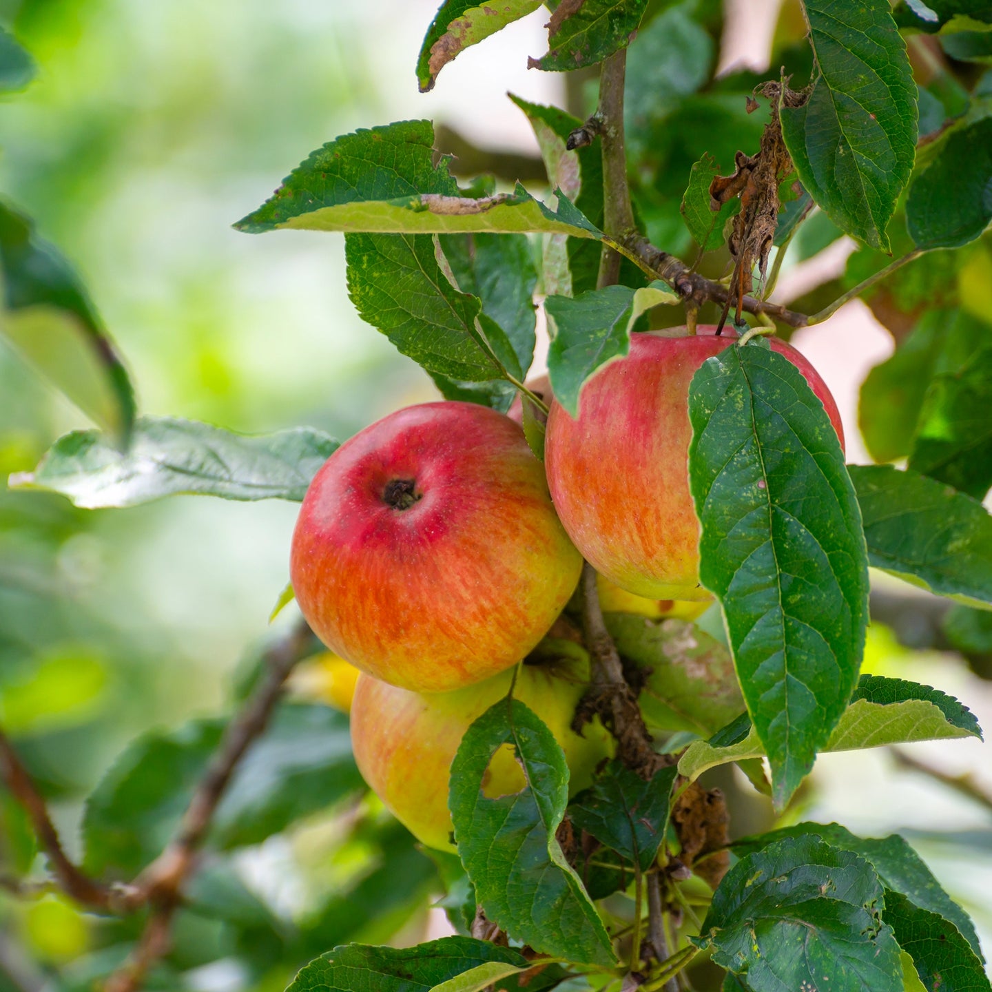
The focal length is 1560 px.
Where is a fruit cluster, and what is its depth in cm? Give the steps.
Position in the image: (497, 559)
Edge pixels: (354, 749), (711, 328)
Span in pixels = √((711 − 354)² + (749 − 328)²) = 552 px
Real span ≈ 14.4 cm
Distance = focal length × real span ÷ span in pixels = 1560 × 14.4 ÷ 552 = 40.7 cm
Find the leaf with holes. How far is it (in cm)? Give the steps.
Position in the image: (777, 549)
Edge pixels: (749, 342), (797, 787)
Span in pixels = √((797 − 749)² + (787 − 342)²) = 448 px
Real span ≈ 10.0 cm
Distance = focal length × real span ÷ span in pixels = 1560 × 10.0 ÷ 448 = 34.8 cm
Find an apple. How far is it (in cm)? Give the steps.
Position in the image: (643, 461)
Edge pixels: (607, 577), (682, 327)
Span in pixels = √((682 − 607)² + (577 − 327)²) = 261 px
Real span ≈ 6.3 cm
Distance = focal length × real span ÷ span in pixels = 1560 × 6.3 ÷ 261 = 37.7 cm
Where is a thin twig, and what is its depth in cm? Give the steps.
Position in the image: (613, 164)
Edge pixels: (613, 54), (613, 285)
Span in pixels = 285 − 54 = 231 px
Real span ≈ 6.0 cm
Distance = focal length × real span ÷ span in pixels = 1560 × 6.0 ÷ 231 = 40.5 cm
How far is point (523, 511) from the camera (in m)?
0.409
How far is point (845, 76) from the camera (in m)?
0.390
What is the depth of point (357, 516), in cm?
41.0
